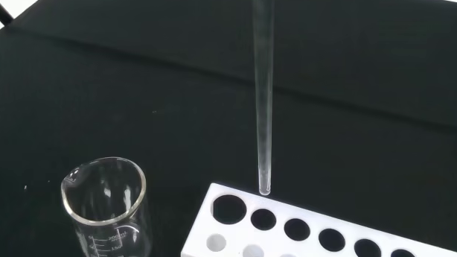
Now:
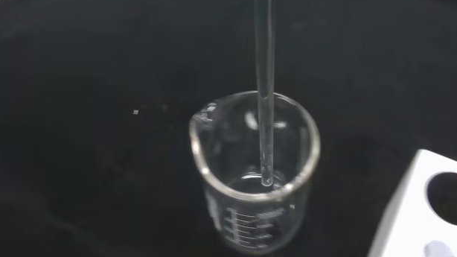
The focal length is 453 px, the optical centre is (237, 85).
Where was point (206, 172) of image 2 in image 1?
[71, 212]
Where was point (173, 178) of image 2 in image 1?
[55, 232]
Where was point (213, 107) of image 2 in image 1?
[77, 170]
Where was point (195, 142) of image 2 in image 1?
[64, 194]
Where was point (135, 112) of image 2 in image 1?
[25, 187]
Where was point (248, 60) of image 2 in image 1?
[115, 140]
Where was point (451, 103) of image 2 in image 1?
[256, 157]
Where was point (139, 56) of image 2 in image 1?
[27, 144]
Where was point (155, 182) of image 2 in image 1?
[40, 237]
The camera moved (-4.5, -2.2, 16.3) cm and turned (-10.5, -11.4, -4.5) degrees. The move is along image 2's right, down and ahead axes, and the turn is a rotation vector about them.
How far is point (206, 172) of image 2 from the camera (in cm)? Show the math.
In image 1: (71, 212)
Lens distortion: small
Without the rotation = (71, 212) rotated by (10.5, 11.4, 4.5) degrees = (166, 113)
Disparity in y = 113 - 172 = -59 px
Pixels from centre = 113 - 85 = 28 px
Depth = (focal length · move down - pixels from centre · move ahead) / disparity = (453 · (-2.2) - 28 · 16.3) / (-59) = (-996.6 - 456.4) / (-59) = -1453 / (-59) = 24.6 cm
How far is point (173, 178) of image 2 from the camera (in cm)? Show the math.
In image 1: (55, 232)
Lens distortion: small
Without the rotation = (55, 232) rotated by (10.5, 11.4, 4.5) degrees = (151, 129)
Disparity in y = 129 - 178 = -49 px
Pixels from centre = 129 - 85 = 44 px
Depth = (focal length · move down - pixels from centre · move ahead) / disparity = (453 · (-2.2) - 44 · 16.3) / (-49) = (-996.6 - 717.2) / (-49) = -1713.8 / (-49) = 35.0 cm
